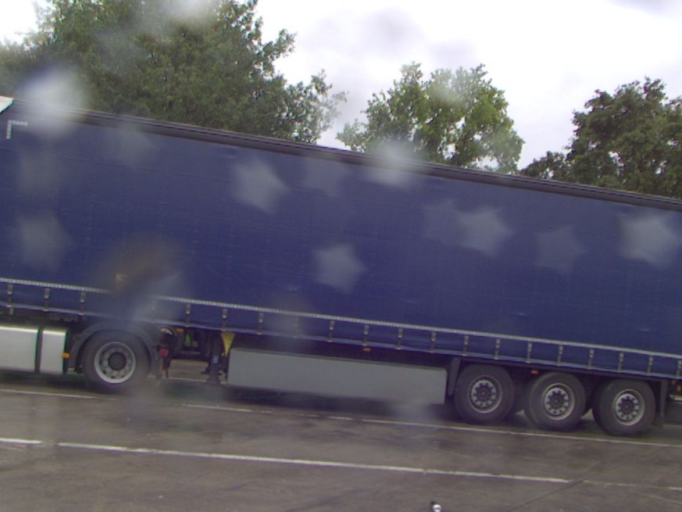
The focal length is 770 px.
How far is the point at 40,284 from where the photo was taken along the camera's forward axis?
11.3 metres

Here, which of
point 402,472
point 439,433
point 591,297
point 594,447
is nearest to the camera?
point 402,472

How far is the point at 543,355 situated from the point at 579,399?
0.98 metres

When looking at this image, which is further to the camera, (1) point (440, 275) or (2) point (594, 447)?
(1) point (440, 275)

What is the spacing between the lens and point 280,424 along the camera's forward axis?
10.8m

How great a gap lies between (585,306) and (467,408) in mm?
2562

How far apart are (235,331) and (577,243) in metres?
5.77

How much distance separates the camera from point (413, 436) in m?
10.3

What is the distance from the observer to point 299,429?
9836 mm

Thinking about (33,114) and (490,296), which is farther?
(490,296)

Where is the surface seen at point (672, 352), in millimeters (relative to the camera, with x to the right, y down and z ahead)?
(5669, 1599, 13074)

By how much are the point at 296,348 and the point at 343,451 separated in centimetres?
381

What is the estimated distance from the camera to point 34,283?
11258mm

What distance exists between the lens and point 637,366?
12936mm

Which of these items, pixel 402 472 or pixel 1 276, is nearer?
pixel 402 472

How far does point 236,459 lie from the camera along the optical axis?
7.67 meters

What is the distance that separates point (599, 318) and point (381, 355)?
3.69 m

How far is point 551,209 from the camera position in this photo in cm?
1278

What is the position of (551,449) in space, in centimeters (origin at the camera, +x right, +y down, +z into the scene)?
(293, 259, 1049)

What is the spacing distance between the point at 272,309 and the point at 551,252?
4.67m

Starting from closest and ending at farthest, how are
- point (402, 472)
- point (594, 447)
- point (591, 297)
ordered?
point (402, 472), point (594, 447), point (591, 297)

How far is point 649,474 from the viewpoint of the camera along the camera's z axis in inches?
372

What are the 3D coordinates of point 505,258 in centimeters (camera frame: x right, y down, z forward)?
(267, 5, 1259)
